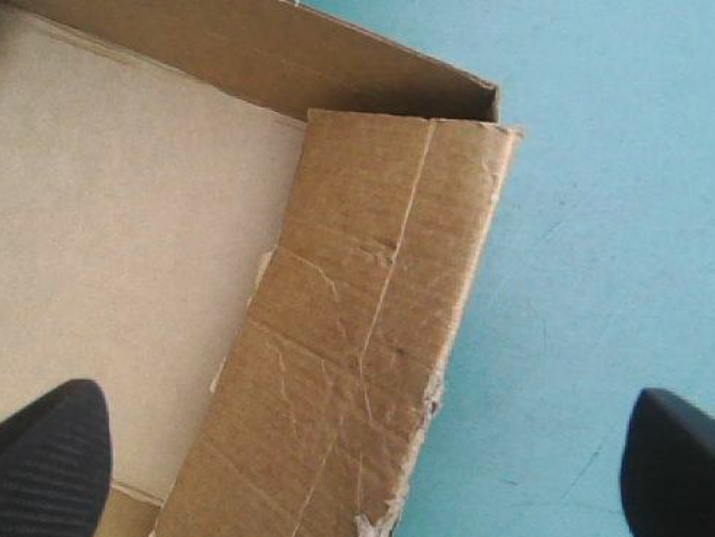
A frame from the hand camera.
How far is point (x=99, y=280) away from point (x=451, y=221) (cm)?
Straight line: 17.6 cm.
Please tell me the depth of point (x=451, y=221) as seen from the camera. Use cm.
20.8 cm from the camera.
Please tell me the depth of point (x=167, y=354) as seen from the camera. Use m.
Estimated at 0.311 m.
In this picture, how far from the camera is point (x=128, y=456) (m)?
Close to 0.310 m.
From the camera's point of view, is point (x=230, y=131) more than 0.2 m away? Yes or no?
Yes.
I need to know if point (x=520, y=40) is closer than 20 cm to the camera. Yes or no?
No.
